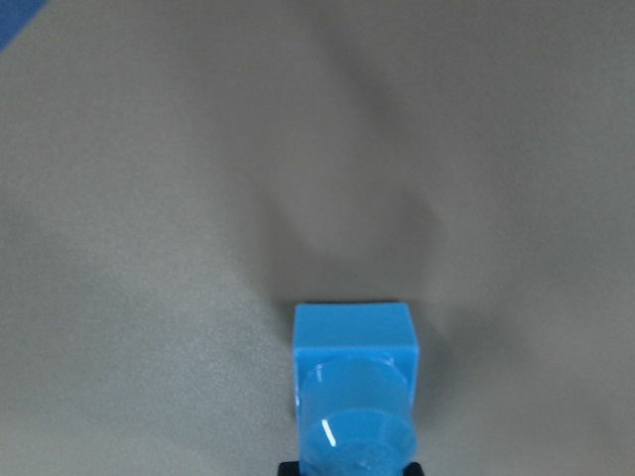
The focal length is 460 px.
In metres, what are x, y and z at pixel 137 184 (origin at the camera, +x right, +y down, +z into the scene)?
(-0.047, -0.015, 0.121)

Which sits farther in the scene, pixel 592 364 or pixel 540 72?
pixel 592 364

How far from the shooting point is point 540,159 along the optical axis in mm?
118

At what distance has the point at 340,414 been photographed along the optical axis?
11.3cm

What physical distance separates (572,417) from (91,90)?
185 mm

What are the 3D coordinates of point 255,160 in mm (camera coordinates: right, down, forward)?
(-16, -21, 118)

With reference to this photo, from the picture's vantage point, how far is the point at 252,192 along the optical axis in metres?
0.122

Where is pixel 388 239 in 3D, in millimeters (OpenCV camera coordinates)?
(20, 0, 129)

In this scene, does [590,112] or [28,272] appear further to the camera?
[28,272]

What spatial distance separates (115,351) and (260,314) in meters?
0.050

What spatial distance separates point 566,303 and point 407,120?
0.078 metres

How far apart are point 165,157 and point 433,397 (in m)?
0.117

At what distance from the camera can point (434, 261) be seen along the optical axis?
133 mm

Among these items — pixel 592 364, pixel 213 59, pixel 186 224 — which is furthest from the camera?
pixel 592 364

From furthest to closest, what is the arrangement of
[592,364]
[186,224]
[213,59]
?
[592,364] → [186,224] → [213,59]

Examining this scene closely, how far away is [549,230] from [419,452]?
9.9cm

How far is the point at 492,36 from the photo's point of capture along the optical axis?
0.341 feet

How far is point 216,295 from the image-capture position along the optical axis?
0.453 feet

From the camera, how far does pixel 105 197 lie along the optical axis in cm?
12.3

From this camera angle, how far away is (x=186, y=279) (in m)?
0.135

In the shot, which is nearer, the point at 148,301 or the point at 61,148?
the point at 61,148

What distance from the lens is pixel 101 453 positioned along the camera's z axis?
174 mm

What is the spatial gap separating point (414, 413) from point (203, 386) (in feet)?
0.243
